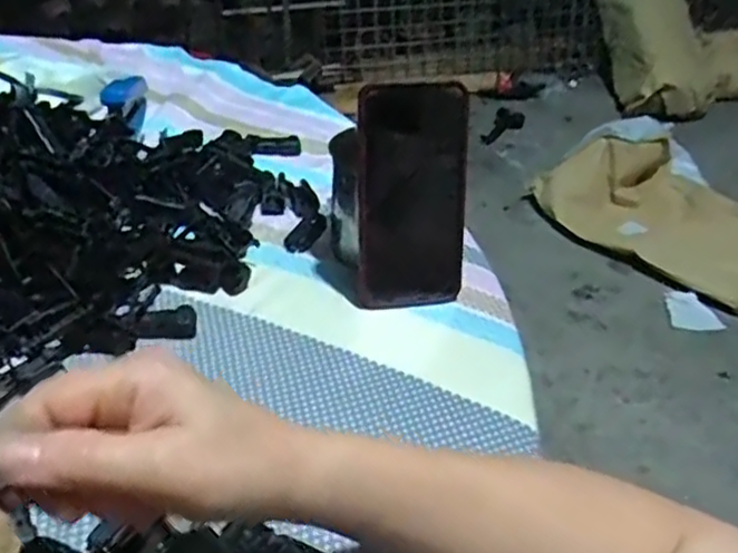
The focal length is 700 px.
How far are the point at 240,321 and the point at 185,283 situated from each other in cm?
6.1

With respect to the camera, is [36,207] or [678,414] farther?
[678,414]

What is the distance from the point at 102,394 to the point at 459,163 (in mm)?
322

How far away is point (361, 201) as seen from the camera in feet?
1.682

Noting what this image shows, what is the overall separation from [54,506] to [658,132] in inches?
101.73

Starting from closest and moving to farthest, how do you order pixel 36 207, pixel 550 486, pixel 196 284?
1. pixel 550 486
2. pixel 36 207
3. pixel 196 284

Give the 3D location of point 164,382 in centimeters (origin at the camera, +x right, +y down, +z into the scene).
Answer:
(-7.5, 3.9, 25.7)

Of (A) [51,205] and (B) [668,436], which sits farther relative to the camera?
(B) [668,436]

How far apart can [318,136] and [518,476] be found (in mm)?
487

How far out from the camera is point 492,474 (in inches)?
12.60

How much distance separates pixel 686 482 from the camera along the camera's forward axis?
1501 millimetres

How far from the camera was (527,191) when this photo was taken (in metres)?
2.388

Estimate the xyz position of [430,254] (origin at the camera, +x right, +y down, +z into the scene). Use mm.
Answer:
(46, -16, 526)

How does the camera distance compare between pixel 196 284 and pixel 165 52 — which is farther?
pixel 165 52

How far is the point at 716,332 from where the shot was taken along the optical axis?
1.846 meters

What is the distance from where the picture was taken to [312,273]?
56.0 centimetres

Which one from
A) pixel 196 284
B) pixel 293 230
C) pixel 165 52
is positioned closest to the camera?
pixel 196 284

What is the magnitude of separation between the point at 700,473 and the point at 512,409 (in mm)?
1227

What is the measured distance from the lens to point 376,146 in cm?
48.5

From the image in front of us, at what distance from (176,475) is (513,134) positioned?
2.748m

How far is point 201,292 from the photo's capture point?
0.532 m

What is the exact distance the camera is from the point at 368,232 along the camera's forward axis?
0.521 metres

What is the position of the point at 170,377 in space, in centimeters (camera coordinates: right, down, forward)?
(-7.4, 3.7, 26.0)
